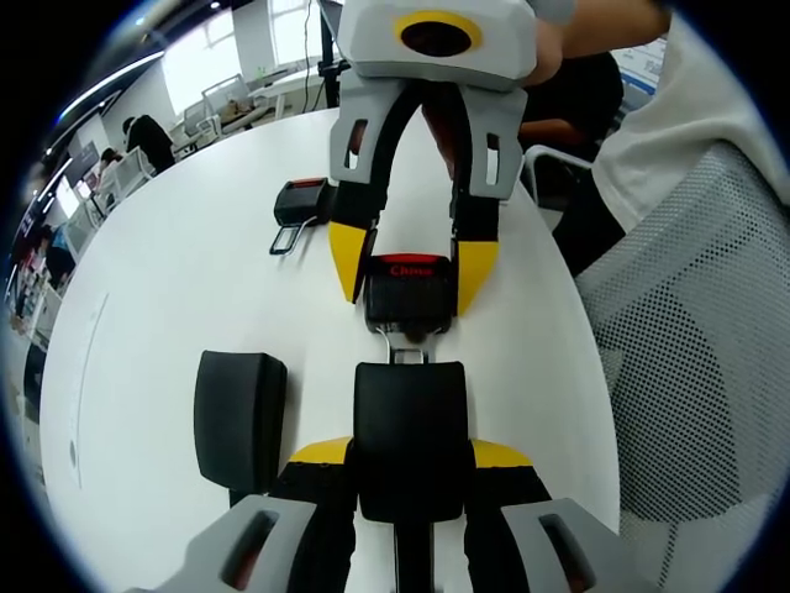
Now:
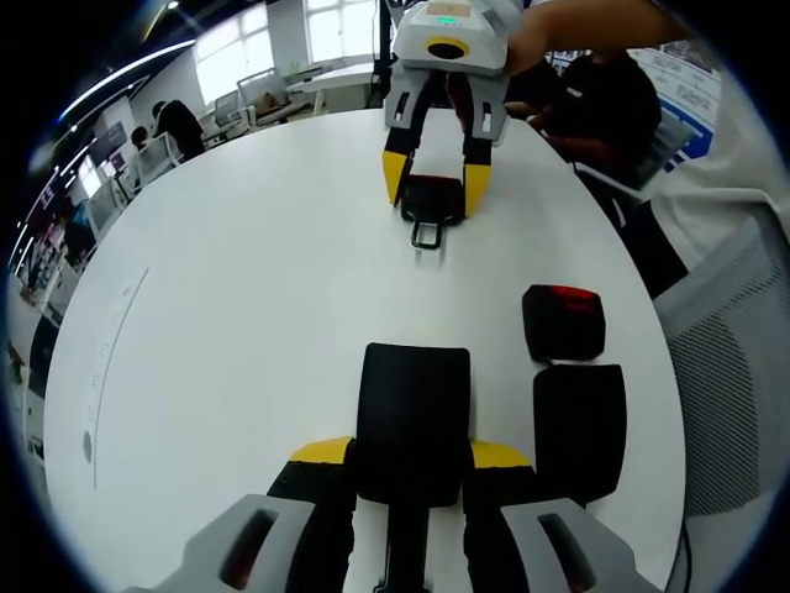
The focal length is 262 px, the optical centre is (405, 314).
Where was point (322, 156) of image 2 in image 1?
[238, 173]
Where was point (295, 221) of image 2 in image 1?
[200, 243]
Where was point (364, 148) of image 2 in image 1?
[274, 160]
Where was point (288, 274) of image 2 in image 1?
[186, 293]
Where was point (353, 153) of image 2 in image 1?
[263, 167]
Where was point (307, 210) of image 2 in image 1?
[211, 231]
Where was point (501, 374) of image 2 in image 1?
[324, 376]
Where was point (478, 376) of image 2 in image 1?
[301, 377]
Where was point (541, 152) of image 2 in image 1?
hidden
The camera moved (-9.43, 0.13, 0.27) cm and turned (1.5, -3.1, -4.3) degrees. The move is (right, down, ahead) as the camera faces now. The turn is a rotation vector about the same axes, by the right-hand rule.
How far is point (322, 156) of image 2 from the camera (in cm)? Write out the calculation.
Match in image 1: (238, 173)
Lens distortion: too large to triangulate
Depth ≈ 28.6 cm
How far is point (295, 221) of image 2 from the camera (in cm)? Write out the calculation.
Match in image 1: (200, 243)
Lens distortion: too large to triangulate
Depth ≈ 21.0 cm
